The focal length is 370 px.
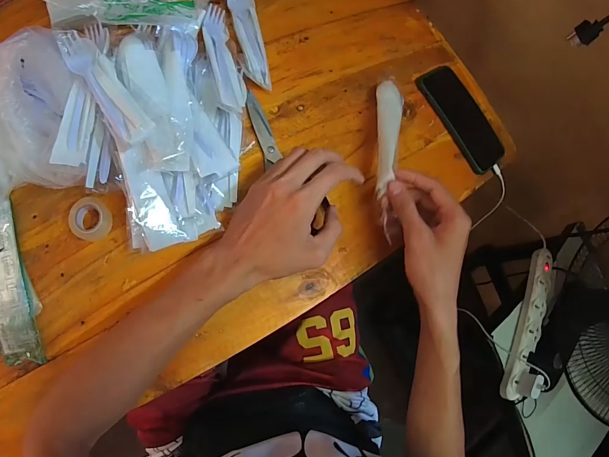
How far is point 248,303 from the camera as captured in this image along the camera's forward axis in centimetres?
36.8

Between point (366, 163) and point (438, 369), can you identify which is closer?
point (438, 369)

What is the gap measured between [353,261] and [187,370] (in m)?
0.213

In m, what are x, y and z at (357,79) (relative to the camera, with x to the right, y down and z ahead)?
(0.073, -0.192, 0.450)

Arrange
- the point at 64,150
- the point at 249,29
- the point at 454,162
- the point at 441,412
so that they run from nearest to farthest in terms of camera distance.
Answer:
1. the point at 64,150
2. the point at 441,412
3. the point at 249,29
4. the point at 454,162

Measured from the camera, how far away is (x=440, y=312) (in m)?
0.345

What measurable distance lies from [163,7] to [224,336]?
31.7 cm

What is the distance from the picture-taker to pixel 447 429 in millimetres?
350

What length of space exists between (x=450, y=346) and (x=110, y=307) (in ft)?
1.152

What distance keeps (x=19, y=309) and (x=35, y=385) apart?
0.084 m

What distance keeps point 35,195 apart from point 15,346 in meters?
0.169

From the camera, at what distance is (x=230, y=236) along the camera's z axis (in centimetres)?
34.5

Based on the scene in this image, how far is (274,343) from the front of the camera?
534 mm

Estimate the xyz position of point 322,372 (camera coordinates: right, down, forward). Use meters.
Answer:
(0.030, 0.209, 0.511)

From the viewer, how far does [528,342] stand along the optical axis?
58.1 centimetres

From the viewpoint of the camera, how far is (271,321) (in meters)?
0.372

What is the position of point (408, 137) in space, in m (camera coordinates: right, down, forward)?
(0.137, -0.117, 0.456)

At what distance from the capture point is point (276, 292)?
37.6cm

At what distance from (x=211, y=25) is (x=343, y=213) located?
0.273m

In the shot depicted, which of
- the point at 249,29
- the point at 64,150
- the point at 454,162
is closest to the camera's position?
the point at 64,150

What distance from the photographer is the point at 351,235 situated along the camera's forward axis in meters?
0.410

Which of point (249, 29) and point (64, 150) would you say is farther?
point (249, 29)

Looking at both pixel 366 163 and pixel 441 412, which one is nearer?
pixel 441 412
